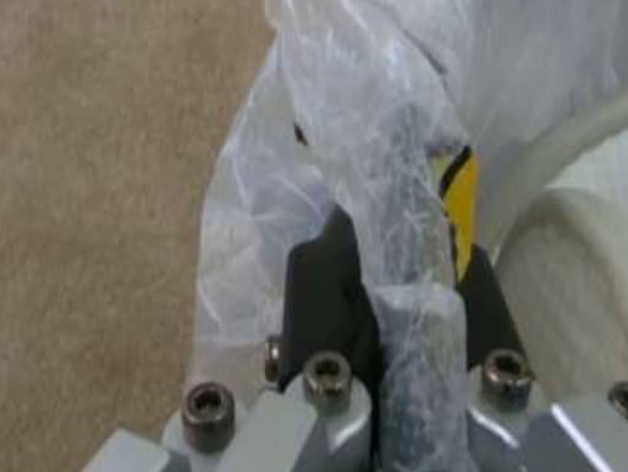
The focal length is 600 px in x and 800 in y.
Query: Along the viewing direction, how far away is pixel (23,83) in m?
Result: 0.492 metres
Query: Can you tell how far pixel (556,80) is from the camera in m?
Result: 0.145 metres
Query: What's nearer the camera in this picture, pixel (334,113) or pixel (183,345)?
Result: pixel (334,113)
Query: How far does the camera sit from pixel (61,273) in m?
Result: 0.409 metres
